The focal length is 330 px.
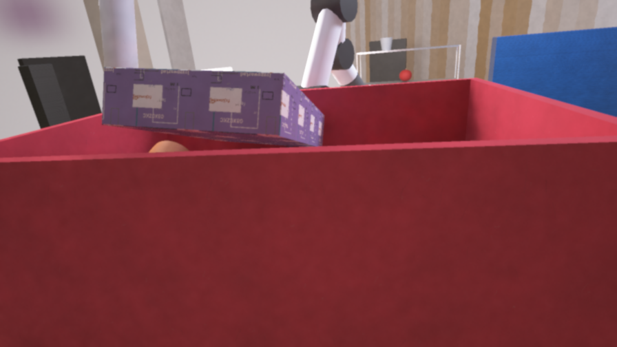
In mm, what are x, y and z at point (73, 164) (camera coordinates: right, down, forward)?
(-189, -7, 266)

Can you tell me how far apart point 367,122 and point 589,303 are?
0.42 metres

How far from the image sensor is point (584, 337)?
0.822 feet

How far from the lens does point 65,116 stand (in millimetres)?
1994

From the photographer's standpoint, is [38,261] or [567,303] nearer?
[567,303]

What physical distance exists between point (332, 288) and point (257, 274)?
64 millimetres

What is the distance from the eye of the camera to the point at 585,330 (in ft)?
0.81

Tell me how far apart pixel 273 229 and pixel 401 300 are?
0.384 feet

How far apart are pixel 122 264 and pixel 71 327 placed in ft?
0.38

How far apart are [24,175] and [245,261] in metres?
0.20

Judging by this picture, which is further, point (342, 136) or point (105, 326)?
point (342, 136)

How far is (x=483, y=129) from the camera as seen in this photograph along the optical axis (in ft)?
1.64

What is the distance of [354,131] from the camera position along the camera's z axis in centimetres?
61.3

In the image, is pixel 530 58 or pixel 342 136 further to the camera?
pixel 530 58

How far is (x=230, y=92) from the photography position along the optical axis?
310 millimetres

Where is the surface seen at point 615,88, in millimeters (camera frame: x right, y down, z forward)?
(1391, -386, 1499)

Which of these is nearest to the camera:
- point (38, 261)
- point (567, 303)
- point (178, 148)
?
point (567, 303)

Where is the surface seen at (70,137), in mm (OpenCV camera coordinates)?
(-327, -50, 454)

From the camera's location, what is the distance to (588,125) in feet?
0.86

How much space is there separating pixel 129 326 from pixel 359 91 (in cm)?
47.6

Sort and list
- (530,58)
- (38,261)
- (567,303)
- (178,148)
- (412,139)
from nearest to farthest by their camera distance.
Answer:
1. (567,303)
2. (38,261)
3. (178,148)
4. (412,139)
5. (530,58)

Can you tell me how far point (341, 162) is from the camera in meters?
0.23

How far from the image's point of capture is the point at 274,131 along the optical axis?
30.5 cm
